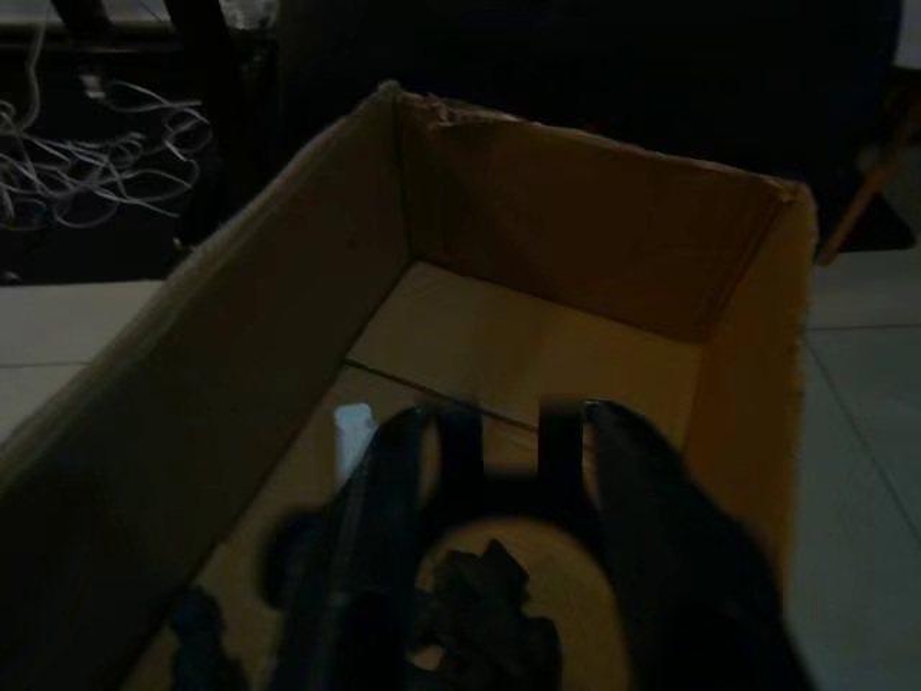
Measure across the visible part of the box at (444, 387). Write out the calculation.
Real span ≈ 32.2 cm
Endpoints: (68, 387), (797, 387)
Span in pixels = 797 − 68 = 729 px
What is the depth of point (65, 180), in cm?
120.5
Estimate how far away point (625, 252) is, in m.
0.443
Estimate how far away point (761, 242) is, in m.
0.395
